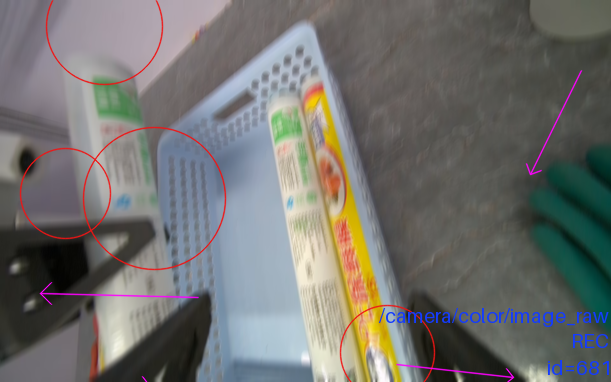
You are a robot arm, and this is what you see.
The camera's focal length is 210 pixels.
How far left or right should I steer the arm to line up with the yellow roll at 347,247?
right by 1.4 inches
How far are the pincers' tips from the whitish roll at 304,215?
4.5 inches
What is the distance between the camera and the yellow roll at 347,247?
7.4 inches
